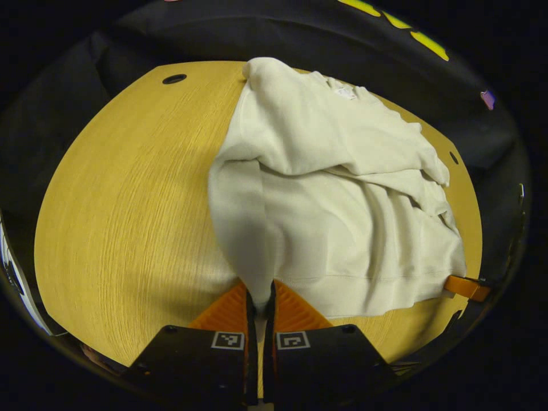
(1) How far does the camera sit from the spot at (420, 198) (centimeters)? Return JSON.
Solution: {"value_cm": 20.8}
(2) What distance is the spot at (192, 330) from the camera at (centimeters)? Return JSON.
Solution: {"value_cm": 6.5}
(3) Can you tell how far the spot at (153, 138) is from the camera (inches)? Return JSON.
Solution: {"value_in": 8.1}
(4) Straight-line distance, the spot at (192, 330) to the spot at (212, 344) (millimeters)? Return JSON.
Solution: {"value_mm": 16}
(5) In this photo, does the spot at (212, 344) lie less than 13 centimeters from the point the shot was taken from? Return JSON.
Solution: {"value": true}
